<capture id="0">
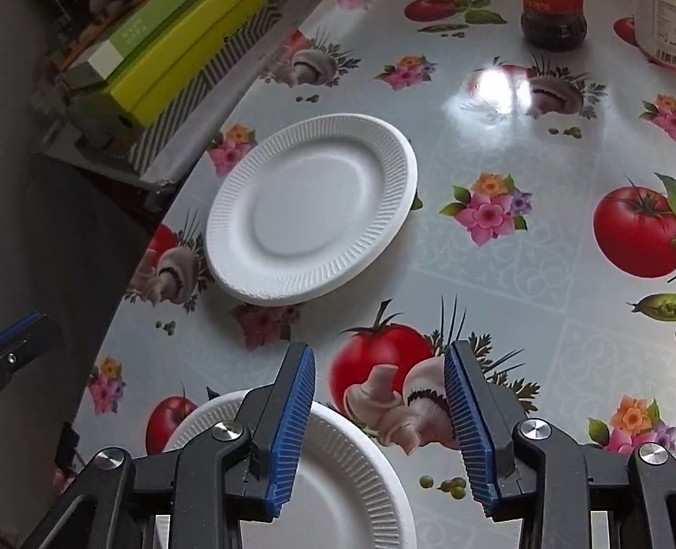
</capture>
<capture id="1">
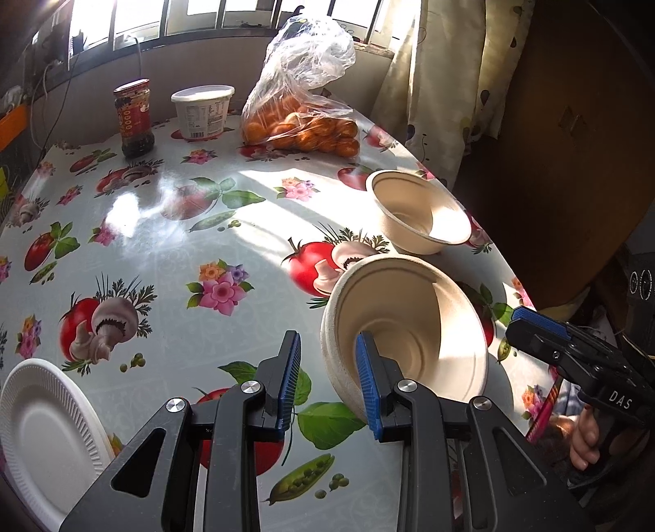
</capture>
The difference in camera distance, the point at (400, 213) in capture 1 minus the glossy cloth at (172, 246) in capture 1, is 9.2 cm.
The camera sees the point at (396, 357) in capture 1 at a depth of 18.5 cm.
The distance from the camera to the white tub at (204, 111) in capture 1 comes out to 31.8 cm.
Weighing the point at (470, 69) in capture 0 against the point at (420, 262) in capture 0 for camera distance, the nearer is the point at (420, 262) in capture 0.
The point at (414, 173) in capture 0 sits 26.5 cm from the camera.
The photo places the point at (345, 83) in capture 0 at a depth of 37.0 cm.
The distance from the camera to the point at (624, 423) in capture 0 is 16.4 cm.
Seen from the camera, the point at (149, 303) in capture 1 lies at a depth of 17.8 cm.
